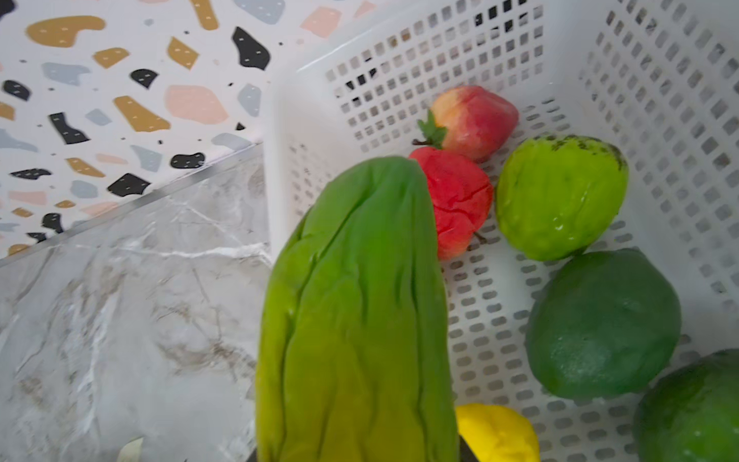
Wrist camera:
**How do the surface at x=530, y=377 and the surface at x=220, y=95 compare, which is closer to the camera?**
the surface at x=530, y=377

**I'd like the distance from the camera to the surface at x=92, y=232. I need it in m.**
0.46 m

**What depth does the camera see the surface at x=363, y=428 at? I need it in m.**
0.06 m

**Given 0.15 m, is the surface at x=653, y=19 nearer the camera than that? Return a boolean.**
false

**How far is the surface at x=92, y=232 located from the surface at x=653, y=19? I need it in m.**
0.61 m

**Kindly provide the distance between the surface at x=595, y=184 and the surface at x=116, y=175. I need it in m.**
0.53 m

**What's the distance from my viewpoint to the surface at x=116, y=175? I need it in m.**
0.45 m

